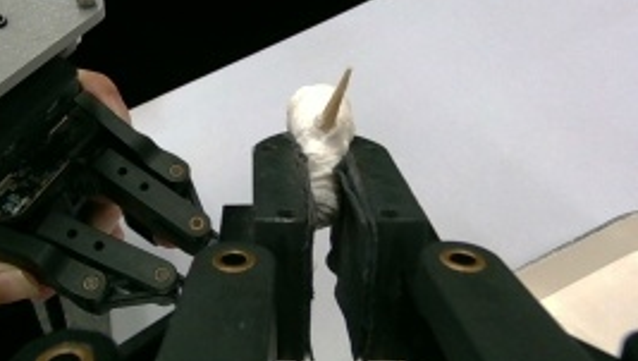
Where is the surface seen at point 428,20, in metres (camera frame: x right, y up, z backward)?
(0.094, 0.138, -0.449)

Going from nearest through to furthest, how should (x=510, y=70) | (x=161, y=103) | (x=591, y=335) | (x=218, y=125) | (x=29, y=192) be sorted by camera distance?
(x=29, y=192)
(x=591, y=335)
(x=510, y=70)
(x=218, y=125)
(x=161, y=103)

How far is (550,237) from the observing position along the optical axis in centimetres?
26.9

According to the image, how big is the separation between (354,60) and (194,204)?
0.273 metres

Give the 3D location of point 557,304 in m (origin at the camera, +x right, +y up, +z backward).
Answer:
(0.104, -0.054, -0.242)

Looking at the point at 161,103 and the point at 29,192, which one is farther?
the point at 161,103

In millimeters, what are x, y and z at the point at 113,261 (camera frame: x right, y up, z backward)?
(-70, -28, -174)

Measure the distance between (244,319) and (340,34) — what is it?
44.2 centimetres

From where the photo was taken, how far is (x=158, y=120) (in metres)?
0.462

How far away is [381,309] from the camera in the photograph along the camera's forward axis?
0.084m

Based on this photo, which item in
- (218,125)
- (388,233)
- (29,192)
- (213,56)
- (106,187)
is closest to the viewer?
(388,233)

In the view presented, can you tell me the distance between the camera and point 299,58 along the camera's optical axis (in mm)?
467

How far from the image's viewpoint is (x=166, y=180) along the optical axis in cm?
19.3

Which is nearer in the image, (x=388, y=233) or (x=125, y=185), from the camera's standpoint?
(x=388, y=233)

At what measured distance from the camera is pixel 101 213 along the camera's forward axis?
0.677 feet

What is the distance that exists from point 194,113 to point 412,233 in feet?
1.304

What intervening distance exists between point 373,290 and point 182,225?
120 mm

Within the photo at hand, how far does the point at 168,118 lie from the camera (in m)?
0.459

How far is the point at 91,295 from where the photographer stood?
17.1cm

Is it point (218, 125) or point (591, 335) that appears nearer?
point (591, 335)

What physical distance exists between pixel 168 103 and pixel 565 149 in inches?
13.15

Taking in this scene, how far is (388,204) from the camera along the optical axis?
0.084 m
